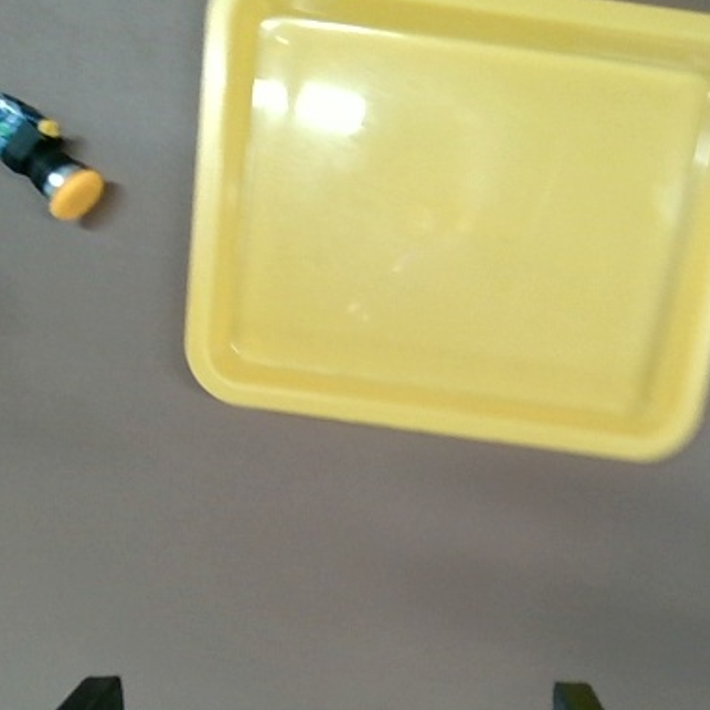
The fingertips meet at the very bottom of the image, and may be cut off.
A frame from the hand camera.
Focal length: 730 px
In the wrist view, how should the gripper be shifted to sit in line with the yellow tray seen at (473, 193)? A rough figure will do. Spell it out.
right: sixty-six millimetres; up: one hundred seventy-seven millimetres
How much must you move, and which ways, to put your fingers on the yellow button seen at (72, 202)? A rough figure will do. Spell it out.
left: one hundred eighty-six millimetres; up: one hundred sixty-eight millimetres; forward: three hundred eleven millimetres
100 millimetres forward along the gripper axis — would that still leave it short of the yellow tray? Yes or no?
yes
